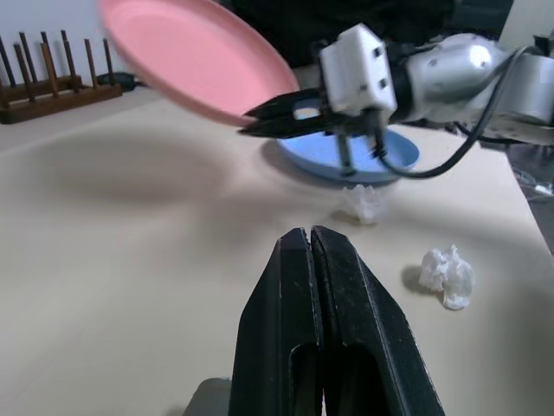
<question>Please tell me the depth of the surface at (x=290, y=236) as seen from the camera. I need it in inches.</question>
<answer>3.3 inches.</answer>
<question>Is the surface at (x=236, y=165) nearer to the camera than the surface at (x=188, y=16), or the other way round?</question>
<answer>The surface at (x=188, y=16).</answer>
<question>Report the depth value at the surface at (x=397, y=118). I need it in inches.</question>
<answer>10.9 inches.</answer>
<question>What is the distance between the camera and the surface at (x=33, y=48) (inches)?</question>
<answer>22.5 inches.</answer>
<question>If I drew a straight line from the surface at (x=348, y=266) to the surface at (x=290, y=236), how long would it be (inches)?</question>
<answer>0.7 inches.</answer>
